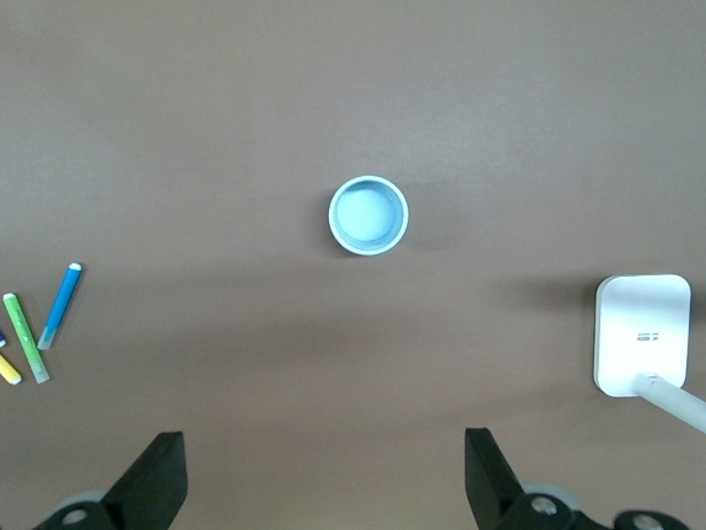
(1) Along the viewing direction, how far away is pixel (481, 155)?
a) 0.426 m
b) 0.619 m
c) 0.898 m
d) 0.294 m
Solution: b
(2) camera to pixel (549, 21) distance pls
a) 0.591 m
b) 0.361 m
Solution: a
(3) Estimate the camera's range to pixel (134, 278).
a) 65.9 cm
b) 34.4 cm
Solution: a
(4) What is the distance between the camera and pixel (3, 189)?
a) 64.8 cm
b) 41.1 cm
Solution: a
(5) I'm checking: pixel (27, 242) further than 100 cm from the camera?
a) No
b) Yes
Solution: a
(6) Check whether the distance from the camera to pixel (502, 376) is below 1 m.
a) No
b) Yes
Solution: b
